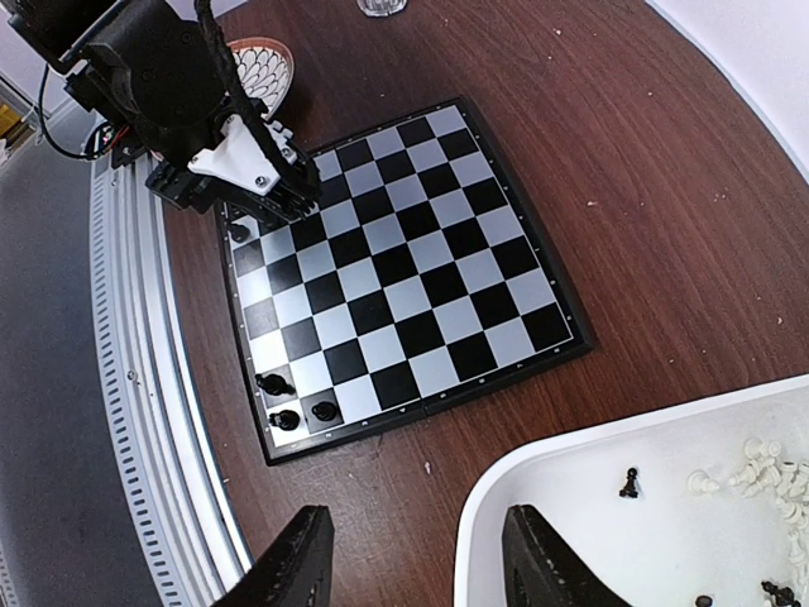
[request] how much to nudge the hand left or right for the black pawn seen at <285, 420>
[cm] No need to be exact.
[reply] 10 centimeters left
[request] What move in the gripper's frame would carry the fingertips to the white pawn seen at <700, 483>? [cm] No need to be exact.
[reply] 24 centimeters right / 16 centimeters down / 13 centimeters forward
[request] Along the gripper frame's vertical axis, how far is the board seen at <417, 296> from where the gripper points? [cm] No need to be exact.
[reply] 5 centimeters down
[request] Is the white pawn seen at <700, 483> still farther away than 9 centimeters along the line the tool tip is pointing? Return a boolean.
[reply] true
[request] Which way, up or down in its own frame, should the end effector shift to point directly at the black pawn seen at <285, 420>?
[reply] down
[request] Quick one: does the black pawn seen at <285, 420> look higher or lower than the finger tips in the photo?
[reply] higher
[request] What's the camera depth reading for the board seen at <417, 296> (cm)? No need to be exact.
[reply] approximately 35 centimeters
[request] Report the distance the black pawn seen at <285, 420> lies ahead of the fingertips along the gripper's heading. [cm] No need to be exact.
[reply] approximately 20 centimeters
